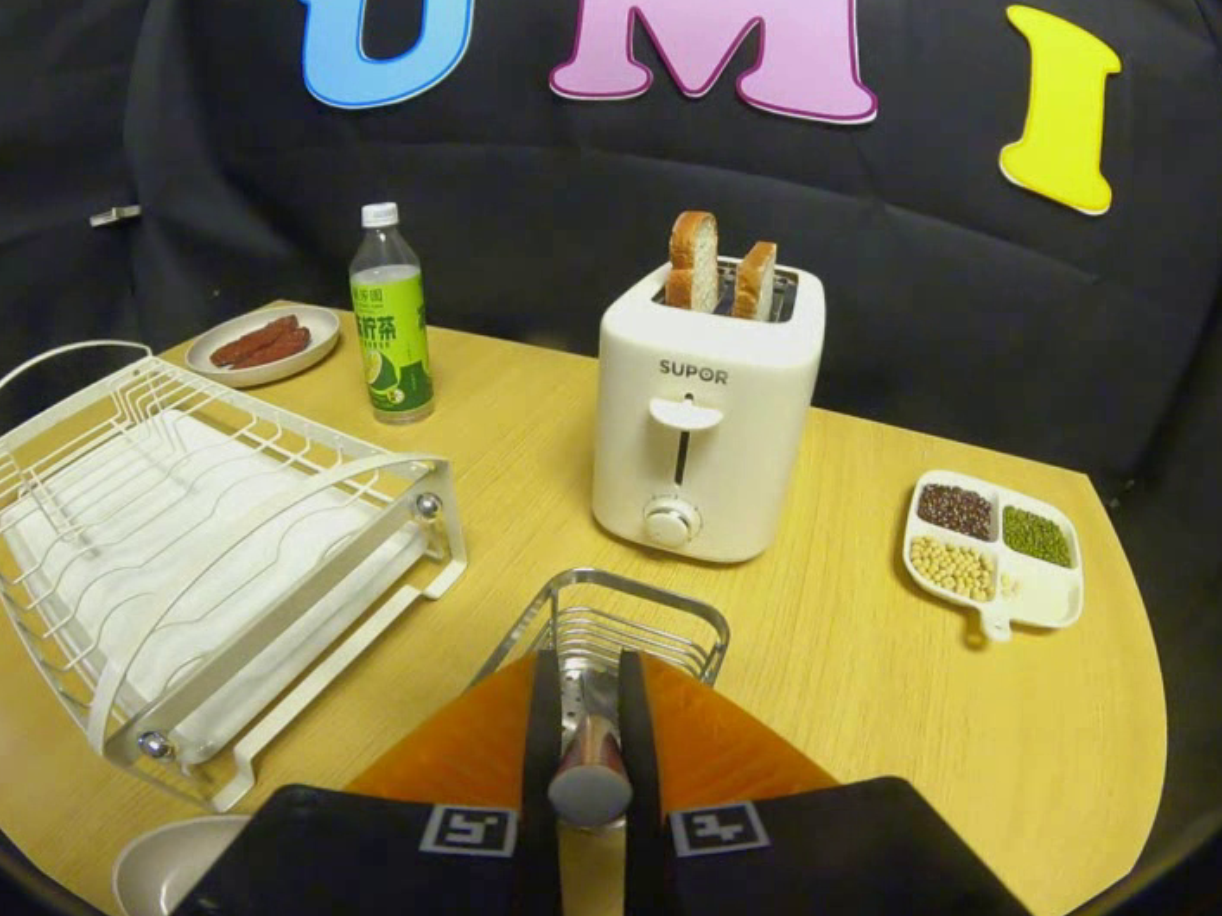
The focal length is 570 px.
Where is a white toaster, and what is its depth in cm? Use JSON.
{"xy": [707, 377], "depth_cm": 27.5}
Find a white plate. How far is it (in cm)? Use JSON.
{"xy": [315, 320], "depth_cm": 65.9}
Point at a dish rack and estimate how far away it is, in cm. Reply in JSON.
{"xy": [201, 527], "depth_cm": 33.6}
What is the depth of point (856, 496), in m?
0.414
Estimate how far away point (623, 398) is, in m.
0.303
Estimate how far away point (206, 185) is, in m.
0.720
